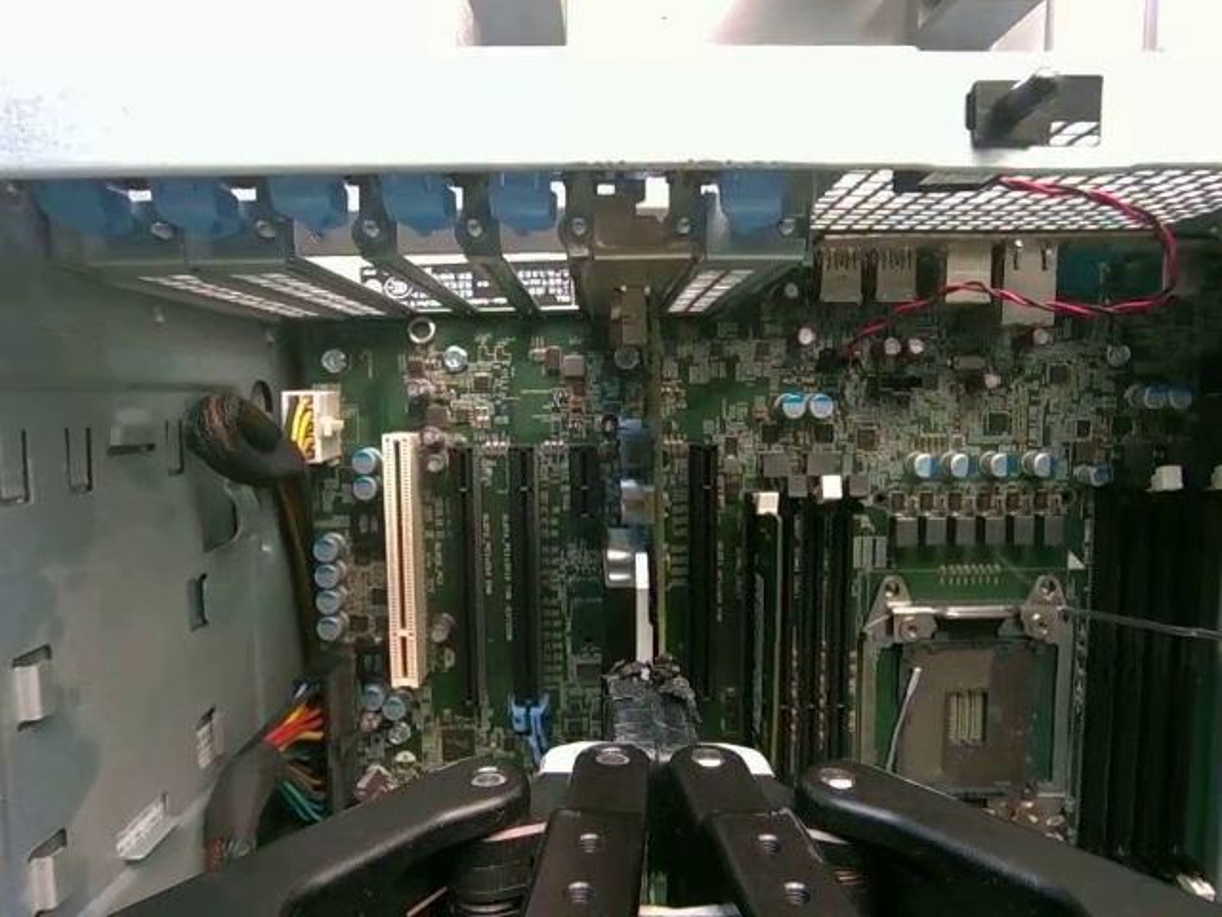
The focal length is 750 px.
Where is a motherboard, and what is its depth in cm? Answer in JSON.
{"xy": [829, 516], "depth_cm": 25.8}
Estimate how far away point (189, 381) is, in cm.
19.9
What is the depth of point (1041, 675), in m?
0.27
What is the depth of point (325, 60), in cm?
10.4
